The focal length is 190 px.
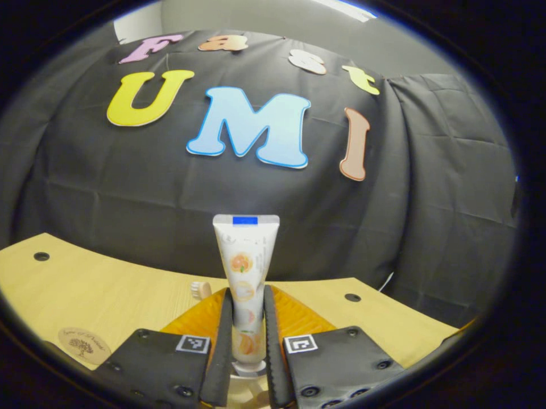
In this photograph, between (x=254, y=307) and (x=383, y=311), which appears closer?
(x=254, y=307)

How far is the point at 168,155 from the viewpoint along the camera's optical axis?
51.2 centimetres

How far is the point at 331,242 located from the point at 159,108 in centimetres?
90.0

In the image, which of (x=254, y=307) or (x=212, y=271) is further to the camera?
(x=212, y=271)

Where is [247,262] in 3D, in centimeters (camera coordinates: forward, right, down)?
(9.9, -1.4, 3.8)

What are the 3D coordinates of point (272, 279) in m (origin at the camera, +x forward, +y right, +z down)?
(0.628, 0.004, 0.318)

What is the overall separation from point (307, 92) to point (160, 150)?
0.65 metres

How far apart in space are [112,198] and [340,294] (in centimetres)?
84.3

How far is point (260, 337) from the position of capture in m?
0.10

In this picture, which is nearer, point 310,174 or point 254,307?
point 254,307

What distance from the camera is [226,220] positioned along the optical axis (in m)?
0.10

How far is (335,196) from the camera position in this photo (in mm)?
692

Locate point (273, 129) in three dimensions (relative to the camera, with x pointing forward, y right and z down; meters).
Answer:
(0.605, 0.008, -0.304)

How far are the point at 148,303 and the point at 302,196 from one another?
0.59 m

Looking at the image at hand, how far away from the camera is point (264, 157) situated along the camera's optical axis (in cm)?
60.0

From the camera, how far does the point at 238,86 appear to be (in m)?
0.57

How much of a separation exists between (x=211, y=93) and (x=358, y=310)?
3.063 ft

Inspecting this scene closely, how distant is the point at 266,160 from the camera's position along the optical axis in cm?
60.3

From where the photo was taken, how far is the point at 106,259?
35.1 centimetres

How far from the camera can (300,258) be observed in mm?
658

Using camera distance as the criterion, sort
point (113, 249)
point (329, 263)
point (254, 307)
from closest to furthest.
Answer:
point (254, 307) → point (113, 249) → point (329, 263)

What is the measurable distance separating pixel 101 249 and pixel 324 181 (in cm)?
91.0

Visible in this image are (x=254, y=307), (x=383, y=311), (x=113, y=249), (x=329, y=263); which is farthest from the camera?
(x=329, y=263)
